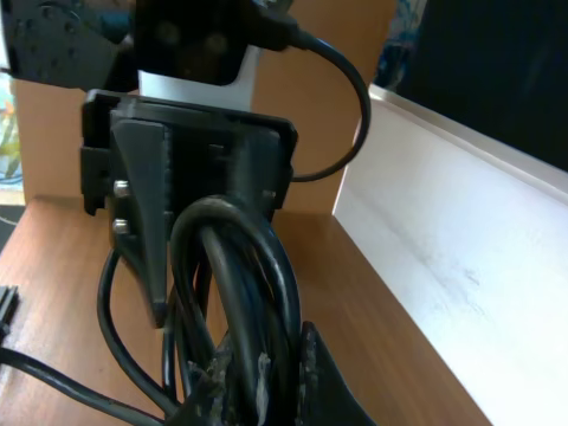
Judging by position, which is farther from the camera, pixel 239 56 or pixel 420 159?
pixel 420 159

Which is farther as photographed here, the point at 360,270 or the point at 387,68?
the point at 387,68

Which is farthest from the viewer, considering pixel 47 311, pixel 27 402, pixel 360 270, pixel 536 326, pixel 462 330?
pixel 360 270

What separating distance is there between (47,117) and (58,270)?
0.36 meters

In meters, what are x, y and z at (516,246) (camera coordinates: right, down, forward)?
(0.369, 0.053, 0.614)

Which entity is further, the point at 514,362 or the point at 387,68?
the point at 387,68

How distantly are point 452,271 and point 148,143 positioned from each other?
2.311 ft

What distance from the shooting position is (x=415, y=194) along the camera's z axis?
84.4cm

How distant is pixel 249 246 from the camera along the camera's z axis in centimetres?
9.4

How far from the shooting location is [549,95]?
1.16 m

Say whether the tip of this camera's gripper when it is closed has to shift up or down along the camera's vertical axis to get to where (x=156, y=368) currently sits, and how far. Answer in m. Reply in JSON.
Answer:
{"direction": "down", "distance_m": 0.200}

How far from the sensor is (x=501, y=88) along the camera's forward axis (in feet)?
3.57

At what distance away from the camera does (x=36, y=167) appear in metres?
0.88

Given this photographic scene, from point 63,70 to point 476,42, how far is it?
1.07 metres

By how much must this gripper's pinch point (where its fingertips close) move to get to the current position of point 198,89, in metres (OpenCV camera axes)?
(-0.039, -0.094, 0.087)

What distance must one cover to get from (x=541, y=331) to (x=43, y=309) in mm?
774

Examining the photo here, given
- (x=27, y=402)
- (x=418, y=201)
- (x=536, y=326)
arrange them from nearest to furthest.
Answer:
1. (x=27, y=402)
2. (x=536, y=326)
3. (x=418, y=201)

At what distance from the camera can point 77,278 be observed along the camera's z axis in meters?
0.70

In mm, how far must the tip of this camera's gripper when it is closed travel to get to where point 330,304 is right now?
733

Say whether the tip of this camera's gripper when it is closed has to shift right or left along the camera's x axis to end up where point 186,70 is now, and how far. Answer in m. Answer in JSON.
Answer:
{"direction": "left", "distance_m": 0.042}

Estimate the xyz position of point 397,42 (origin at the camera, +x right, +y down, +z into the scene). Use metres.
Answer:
(0.293, -0.445, 0.998)

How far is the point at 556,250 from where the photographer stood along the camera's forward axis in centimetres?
55.5

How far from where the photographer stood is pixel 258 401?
0.08 metres

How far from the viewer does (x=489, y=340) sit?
64.9 cm

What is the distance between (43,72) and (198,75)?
12.0 centimetres

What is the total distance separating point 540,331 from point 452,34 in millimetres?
754

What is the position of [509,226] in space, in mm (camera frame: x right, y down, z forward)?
(365, 22, 628)
